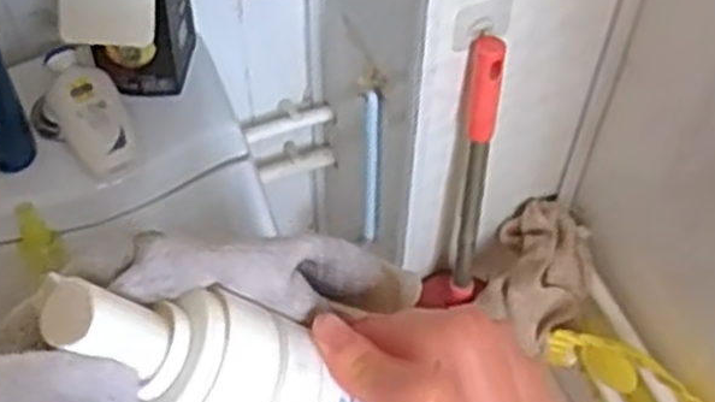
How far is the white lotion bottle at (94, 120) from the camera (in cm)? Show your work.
Opposite edges: (46, 58), (128, 162)
Physical size ~ 12.9 cm
Size in pixels = sqrt((128 - 46)**2 + (162 - 58)**2) = 132 px
Focal length ~ 960 px
Distance from the camera = focal length * physical size / size in pixels = 960 * 12.9 / 132 = 93.8 cm
